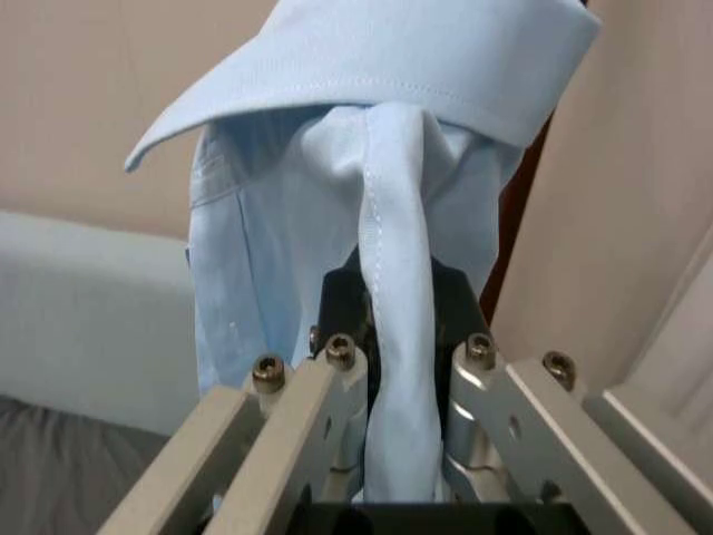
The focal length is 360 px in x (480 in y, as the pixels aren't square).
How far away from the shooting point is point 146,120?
0.680m

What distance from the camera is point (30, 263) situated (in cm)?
76.4
